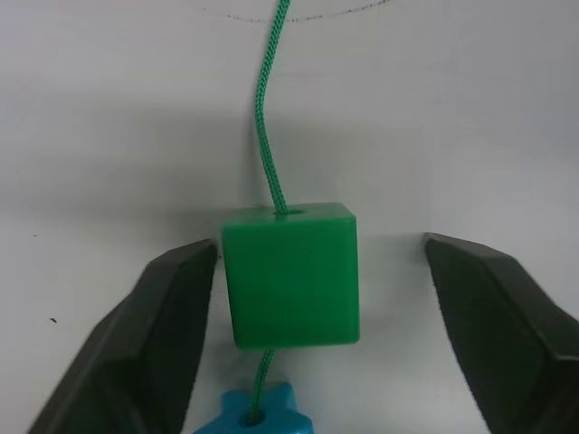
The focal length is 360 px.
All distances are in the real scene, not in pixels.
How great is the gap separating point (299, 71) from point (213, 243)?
0.167 feet

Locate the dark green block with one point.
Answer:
(290, 273)

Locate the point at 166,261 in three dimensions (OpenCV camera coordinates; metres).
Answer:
(-0.027, 0.010, 0.079)

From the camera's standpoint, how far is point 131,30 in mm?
91

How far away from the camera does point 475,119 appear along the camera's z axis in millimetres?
97

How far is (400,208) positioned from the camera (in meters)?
0.100

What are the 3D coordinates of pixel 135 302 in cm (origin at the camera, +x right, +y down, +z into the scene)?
(-2.8, 1.6, 6.5)

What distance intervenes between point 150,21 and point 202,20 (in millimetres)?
13

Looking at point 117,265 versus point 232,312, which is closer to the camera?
point 232,312

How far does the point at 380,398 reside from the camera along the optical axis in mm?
107

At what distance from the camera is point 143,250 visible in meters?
0.102

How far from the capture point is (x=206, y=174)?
98 millimetres

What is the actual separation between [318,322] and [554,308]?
0.045m

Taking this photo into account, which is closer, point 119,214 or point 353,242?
point 353,242

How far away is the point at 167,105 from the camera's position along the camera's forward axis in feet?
0.311

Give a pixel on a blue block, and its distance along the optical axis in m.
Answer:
[266, 410], 0.097 m

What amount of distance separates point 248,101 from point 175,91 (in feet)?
0.064

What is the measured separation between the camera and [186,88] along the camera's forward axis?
9.4 cm
